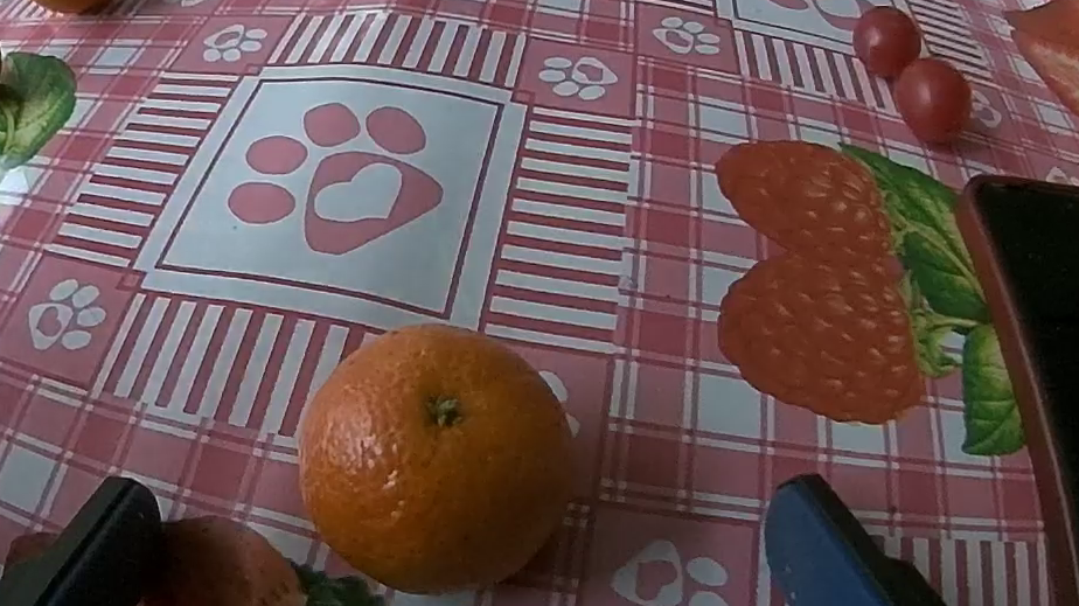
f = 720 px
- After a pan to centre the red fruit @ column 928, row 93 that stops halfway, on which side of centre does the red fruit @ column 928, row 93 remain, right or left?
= right
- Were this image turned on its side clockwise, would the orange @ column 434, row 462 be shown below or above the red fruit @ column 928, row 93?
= above
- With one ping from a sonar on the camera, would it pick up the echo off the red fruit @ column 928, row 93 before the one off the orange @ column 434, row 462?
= no
